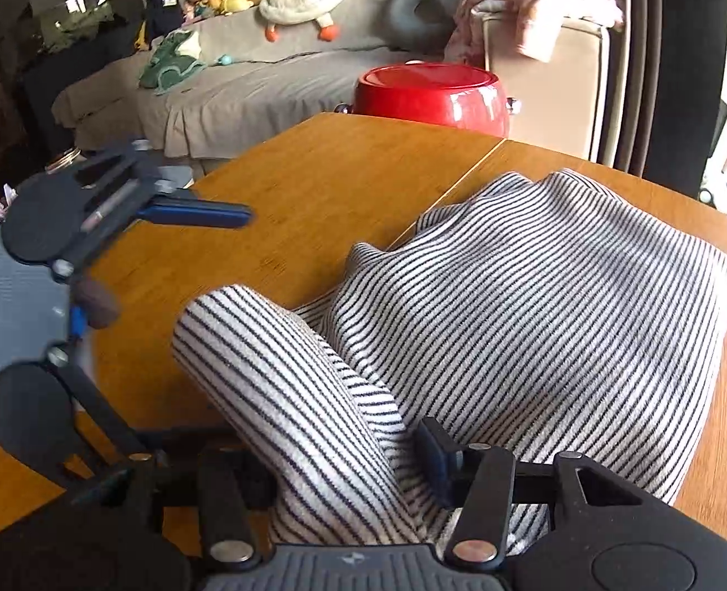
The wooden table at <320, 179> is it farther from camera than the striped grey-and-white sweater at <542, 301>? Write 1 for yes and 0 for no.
1

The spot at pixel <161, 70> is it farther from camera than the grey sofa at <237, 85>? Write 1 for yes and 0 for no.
1

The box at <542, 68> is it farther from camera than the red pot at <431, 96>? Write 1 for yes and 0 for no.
1

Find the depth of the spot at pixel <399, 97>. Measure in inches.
Depth: 21.1in.

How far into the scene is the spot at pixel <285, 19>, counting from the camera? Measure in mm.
Around 1438mm.

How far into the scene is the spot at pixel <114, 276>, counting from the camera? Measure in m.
Maybe 0.319m.

